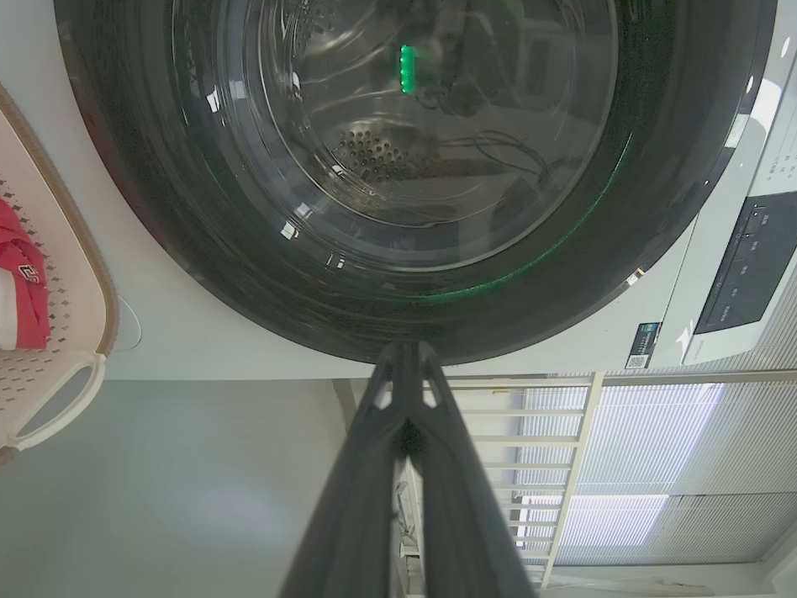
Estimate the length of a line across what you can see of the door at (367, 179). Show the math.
Actual size ≈ 46.4 cm
Opposite edges: (113, 179), (707, 179)
Size in pixels = 707 - 113 = 594 px
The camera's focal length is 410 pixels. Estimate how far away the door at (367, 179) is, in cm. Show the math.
Depth = focal length · actual size / size in pixels = 410 · 46.4 / 594 = 32.0 cm
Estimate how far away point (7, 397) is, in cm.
37.8
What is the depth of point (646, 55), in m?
0.281
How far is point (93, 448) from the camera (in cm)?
59.3
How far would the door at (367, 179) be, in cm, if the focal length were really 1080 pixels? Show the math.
Depth = focal length · actual size / size in pixels = 1080 · 46.4 / 594 = 84.4 cm
